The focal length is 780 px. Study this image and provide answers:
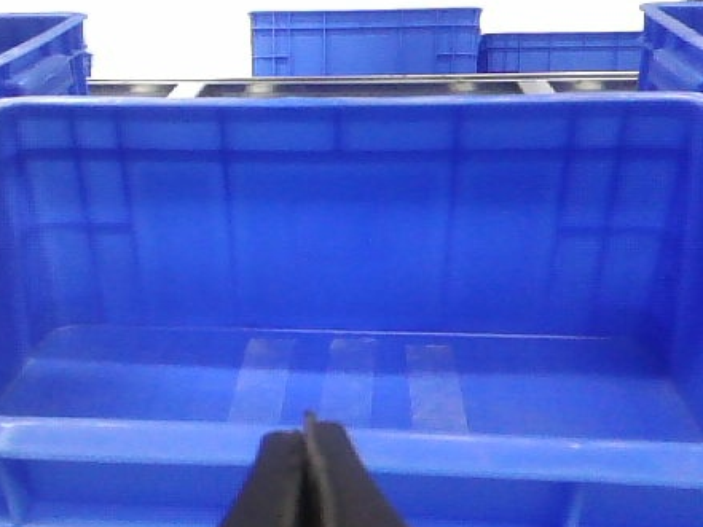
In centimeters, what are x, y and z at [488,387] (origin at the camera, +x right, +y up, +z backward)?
(8.2, -7.5, -48.1)

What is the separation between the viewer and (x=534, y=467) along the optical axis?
0.183 m

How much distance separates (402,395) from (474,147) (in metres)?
0.153

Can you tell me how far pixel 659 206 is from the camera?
48.6 centimetres

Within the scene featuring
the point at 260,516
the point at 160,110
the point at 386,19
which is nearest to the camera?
the point at 260,516

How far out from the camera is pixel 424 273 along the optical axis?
0.508 meters

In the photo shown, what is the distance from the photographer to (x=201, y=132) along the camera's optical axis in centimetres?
47.0

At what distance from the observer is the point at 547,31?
70.52 inches

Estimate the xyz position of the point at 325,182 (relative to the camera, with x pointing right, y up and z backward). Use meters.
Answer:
(-0.016, 0.050, -0.482)

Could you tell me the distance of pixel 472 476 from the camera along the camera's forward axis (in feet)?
0.604

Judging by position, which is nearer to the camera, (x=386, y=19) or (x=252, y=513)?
(x=252, y=513)

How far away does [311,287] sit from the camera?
1.688 feet

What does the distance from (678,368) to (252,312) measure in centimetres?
26.2

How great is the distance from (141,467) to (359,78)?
3.347 feet

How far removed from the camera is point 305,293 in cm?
51.7

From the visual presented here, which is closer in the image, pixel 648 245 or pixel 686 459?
pixel 686 459

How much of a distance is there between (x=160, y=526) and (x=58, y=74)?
0.584 meters

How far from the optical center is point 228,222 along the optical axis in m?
0.495

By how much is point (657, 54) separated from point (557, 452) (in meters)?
0.594

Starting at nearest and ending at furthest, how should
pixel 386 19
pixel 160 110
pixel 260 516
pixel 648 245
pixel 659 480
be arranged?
pixel 260 516 < pixel 659 480 < pixel 160 110 < pixel 648 245 < pixel 386 19

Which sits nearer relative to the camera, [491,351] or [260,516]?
[260,516]

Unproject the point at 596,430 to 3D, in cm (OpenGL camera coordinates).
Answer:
(13.5, -9.3, -44.7)

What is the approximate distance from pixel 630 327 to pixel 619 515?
1.134ft
